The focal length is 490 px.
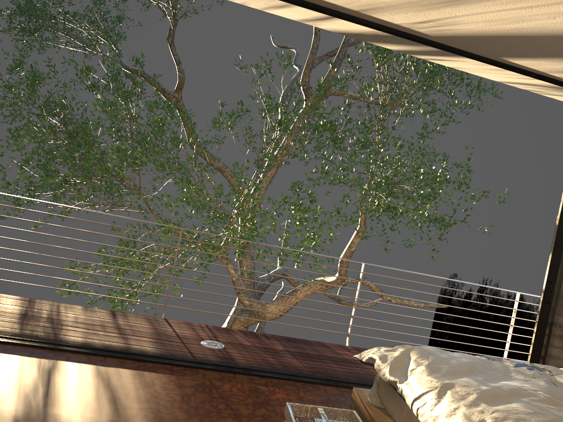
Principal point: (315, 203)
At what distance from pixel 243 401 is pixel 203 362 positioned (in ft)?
1.83

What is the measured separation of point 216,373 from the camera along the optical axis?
10.2ft

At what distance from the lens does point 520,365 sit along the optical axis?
97.0 inches

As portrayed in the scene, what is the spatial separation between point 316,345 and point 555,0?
3.13 metres

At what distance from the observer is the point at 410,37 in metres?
3.39

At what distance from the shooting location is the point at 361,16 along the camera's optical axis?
3230 millimetres

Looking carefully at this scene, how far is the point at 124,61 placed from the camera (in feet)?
35.7

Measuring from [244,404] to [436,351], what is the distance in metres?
1.13

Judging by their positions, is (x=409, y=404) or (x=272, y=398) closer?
(x=409, y=404)

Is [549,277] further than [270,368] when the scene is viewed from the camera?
Yes

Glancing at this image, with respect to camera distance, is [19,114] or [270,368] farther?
[19,114]

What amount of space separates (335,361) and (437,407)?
201 cm

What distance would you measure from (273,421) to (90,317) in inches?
72.2

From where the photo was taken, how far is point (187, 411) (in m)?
2.52

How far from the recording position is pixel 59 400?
2.35 m

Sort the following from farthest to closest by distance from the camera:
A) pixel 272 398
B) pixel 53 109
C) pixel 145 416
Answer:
1. pixel 53 109
2. pixel 272 398
3. pixel 145 416

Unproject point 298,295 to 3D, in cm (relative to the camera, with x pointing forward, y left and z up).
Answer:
(1102, 38, -209)

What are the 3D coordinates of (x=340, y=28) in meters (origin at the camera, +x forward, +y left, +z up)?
(3.82, -0.19, 1.37)

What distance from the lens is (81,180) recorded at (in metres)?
8.58

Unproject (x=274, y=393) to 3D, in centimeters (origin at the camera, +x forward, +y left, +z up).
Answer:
(299, 25, -117)

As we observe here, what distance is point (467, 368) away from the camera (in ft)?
7.36

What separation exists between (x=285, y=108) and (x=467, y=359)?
39.5ft

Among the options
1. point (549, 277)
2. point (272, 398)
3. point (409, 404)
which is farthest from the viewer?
point (549, 277)
